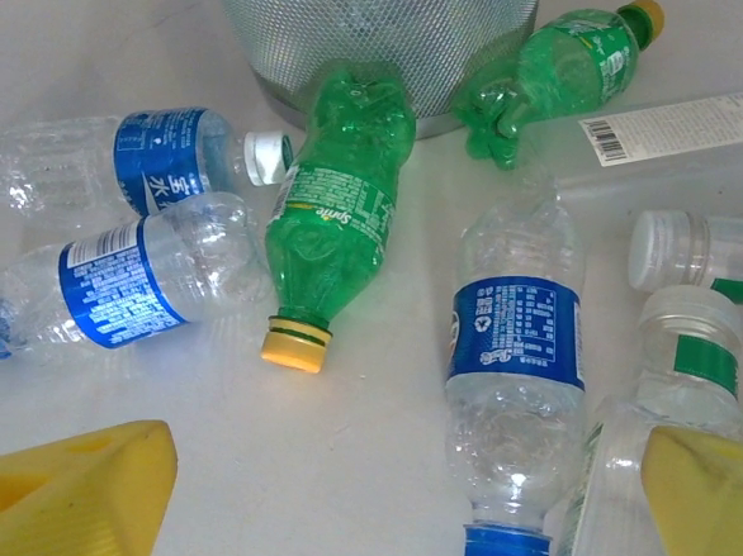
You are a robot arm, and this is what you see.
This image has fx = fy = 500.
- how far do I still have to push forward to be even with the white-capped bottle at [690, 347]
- 9.6 centimeters
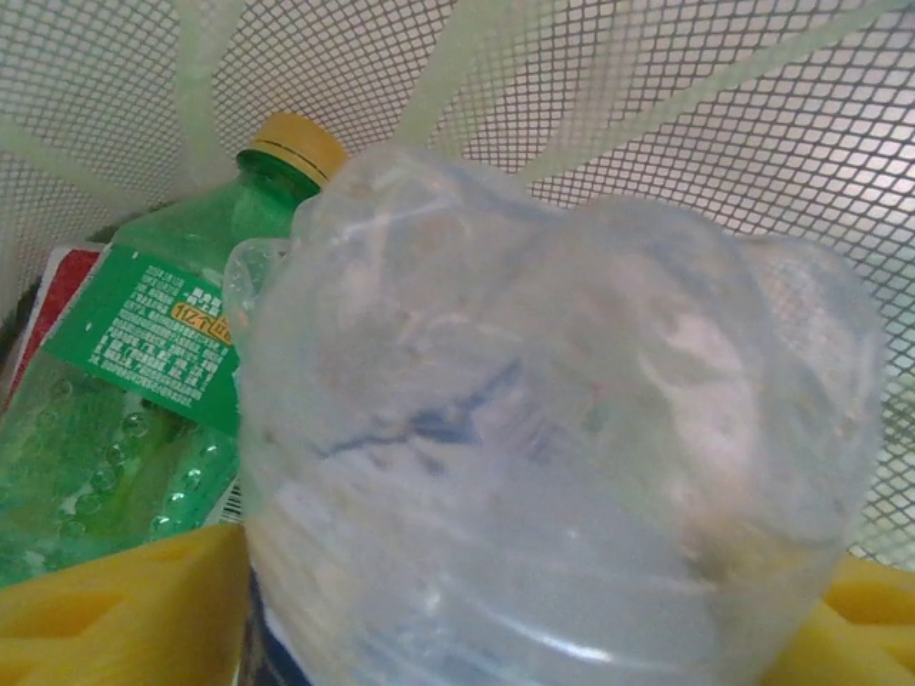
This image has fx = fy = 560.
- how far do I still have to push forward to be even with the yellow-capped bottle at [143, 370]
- 5.0 centimeters
